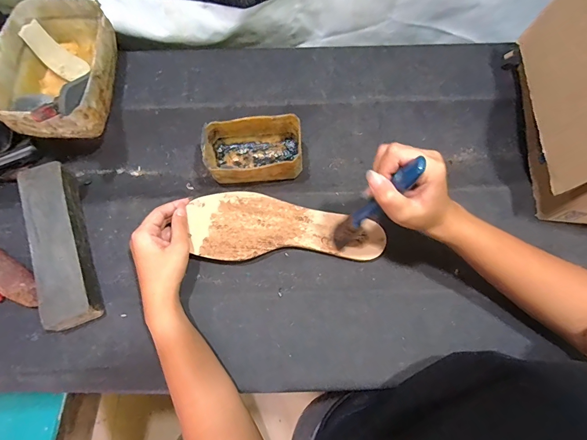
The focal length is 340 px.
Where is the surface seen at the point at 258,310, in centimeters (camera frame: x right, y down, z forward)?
(-4.1, 10.6, 39.3)

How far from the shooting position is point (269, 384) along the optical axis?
36.6 centimetres

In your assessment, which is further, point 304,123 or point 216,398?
point 304,123

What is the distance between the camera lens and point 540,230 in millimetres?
417

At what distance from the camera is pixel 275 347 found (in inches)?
14.96

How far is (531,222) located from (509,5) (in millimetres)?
500

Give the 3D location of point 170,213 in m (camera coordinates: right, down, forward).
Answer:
(-0.144, -0.007, 0.396)

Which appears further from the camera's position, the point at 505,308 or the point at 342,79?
the point at 342,79

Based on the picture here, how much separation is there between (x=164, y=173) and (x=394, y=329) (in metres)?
0.374

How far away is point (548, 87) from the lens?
0.383 m

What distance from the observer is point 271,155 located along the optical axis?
0.486 m

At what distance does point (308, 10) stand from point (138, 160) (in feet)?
1.458

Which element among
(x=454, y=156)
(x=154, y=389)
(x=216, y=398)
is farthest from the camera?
(x=454, y=156)

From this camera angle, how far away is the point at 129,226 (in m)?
0.426

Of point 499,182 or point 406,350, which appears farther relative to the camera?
point 499,182

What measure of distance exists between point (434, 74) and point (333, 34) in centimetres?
31.2

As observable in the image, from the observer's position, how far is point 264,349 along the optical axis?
37.9 cm

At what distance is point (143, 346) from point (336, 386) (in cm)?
22.0

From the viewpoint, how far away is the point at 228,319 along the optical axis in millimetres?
391

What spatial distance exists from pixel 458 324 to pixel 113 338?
0.394m

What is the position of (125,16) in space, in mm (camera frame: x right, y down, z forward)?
(-302, -367, 608)

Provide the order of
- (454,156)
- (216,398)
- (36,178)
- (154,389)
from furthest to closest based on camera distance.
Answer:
1. (454,156)
2. (36,178)
3. (154,389)
4. (216,398)

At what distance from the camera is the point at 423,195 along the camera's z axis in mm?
288
